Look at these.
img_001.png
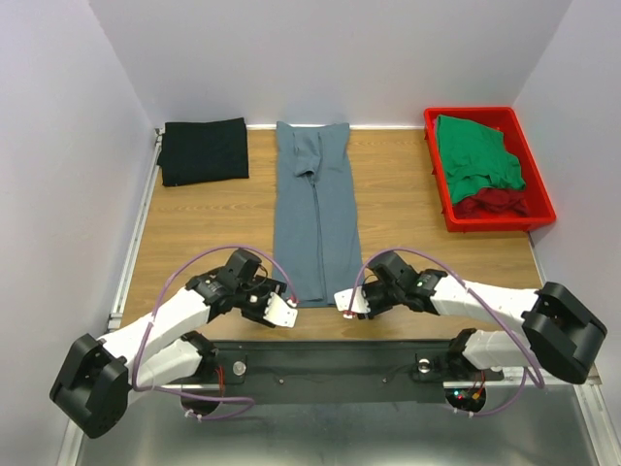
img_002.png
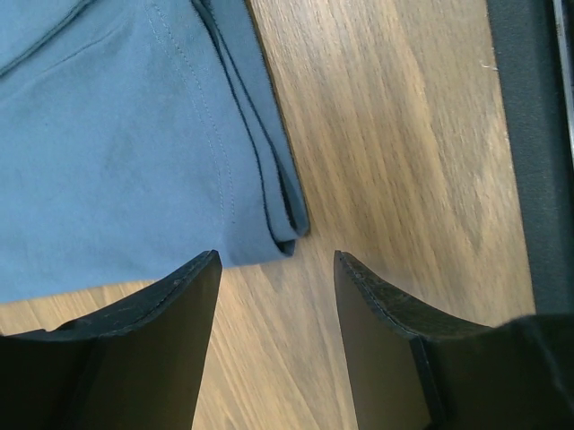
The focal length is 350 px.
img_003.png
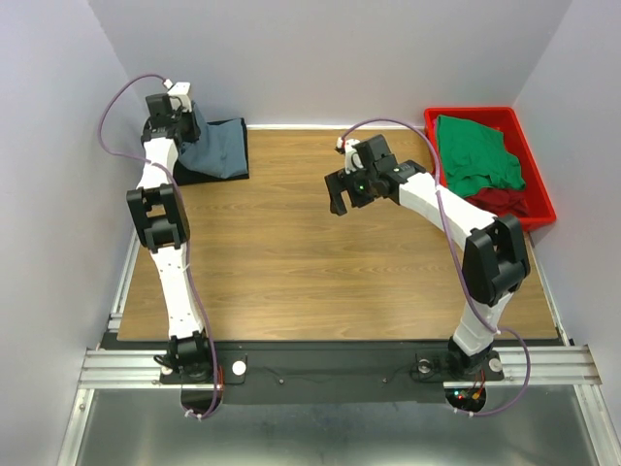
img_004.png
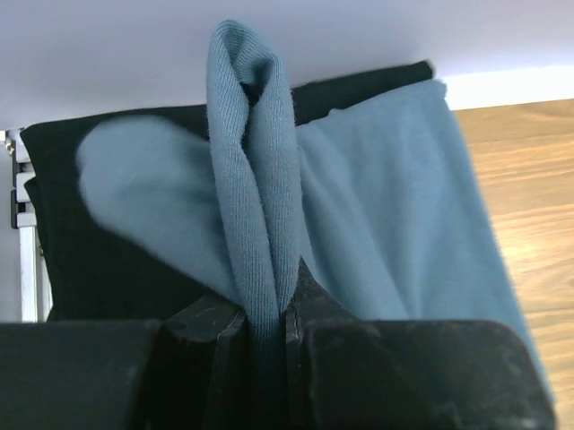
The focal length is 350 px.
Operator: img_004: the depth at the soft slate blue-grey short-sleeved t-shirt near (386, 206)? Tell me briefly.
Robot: 22.0 cm from the camera.
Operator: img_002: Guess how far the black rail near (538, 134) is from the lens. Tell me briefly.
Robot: About 12.0 cm from the camera.
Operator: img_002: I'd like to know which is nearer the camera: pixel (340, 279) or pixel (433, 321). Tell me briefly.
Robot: Pixel (433, 321).
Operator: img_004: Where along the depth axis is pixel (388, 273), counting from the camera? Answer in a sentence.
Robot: It's roughly 20.8 cm from the lens.
